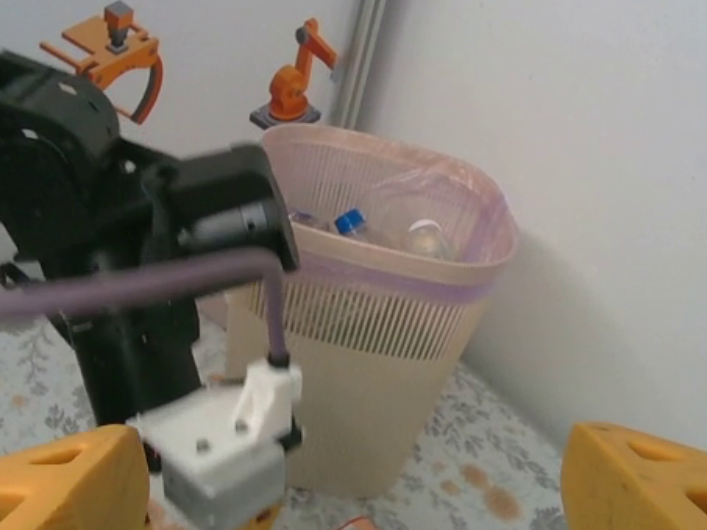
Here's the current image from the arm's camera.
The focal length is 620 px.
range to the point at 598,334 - 29in.
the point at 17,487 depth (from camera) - 3in.
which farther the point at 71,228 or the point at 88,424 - The point at 88,424.
